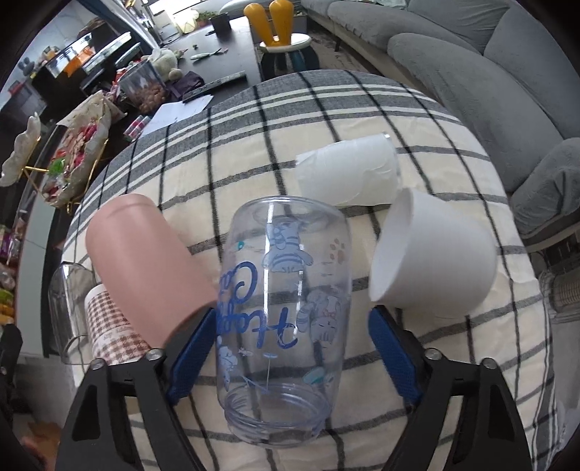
Please tell me whether point (292,159) or point (154,318) is farther from the camera.
Point (292,159)
Based on this photo, what's the distance between point (258,372) and point (444,341) (centimetres)?
About 13.1 centimetres
I want to know how far point (154,318) is from point (162,321). Answer in centimetres.
About 0.6 centimetres
Point (258,372) closer than 20 centimetres to the lens? (Y/N)
Y
Length of the straight line joining point (220,360) and point (260,288) (centimetres)?
About 4.0 centimetres
Please determine whether point (444,341) is closer to the camera than point (162,321). (Y/N)
N
Give me the depth of point (220,360). Answer in centimetres.
About 8.9 centimetres
What distance separates point (260,288) from the camera (centimetres)?
About 8.6 centimetres
